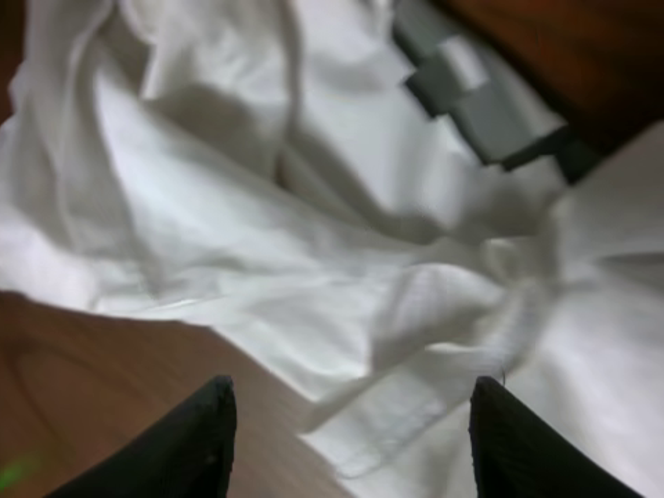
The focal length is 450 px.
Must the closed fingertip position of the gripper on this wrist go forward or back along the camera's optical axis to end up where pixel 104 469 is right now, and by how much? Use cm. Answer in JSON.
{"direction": "back", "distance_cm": 3.5}

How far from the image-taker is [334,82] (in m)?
0.185

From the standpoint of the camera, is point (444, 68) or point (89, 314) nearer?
point (444, 68)

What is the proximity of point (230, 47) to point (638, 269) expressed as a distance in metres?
0.163

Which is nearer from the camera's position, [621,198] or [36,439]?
[621,198]

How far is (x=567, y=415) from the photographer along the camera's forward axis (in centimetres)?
14.4

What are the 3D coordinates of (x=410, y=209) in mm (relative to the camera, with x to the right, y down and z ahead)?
(32, -16, 180)

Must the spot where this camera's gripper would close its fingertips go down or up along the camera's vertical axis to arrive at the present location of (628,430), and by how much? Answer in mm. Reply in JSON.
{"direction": "down", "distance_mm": 20}

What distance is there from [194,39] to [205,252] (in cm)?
7.9

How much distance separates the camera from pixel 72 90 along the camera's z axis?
18.7 cm

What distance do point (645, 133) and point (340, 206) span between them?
4.46 inches

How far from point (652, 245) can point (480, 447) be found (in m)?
0.095

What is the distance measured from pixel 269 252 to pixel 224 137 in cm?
6.5

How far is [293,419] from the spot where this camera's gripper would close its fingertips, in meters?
0.135

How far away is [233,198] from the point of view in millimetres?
166

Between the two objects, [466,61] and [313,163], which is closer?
[466,61]

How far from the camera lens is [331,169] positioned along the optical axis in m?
0.192

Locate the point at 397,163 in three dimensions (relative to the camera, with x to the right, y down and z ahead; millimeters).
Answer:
(26, -34, 179)

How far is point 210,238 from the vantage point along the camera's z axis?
0.565 ft

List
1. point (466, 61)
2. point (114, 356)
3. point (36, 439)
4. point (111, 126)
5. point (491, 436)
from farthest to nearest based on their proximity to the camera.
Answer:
point (36, 439), point (114, 356), point (111, 126), point (466, 61), point (491, 436)

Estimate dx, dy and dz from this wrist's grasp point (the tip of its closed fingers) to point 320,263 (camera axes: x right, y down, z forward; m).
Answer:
(-0.009, -0.029, 0.072)

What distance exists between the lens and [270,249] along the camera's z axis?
0.168 metres

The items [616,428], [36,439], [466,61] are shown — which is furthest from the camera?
[36,439]

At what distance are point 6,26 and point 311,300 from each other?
9.69 inches

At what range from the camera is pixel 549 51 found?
5.95 inches

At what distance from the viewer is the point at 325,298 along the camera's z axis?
0.177 metres

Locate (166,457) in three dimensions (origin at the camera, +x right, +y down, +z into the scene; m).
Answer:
(-0.023, 0.029, 0.062)
